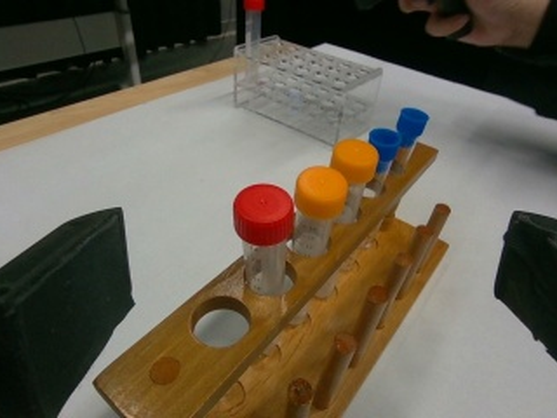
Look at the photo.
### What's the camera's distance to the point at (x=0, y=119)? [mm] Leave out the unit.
1617

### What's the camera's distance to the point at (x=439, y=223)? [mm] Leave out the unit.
233

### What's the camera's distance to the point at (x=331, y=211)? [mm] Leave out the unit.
149

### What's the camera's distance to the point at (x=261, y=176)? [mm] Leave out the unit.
369

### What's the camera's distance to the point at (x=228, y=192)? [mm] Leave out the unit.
347

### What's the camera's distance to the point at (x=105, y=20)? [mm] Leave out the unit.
1620

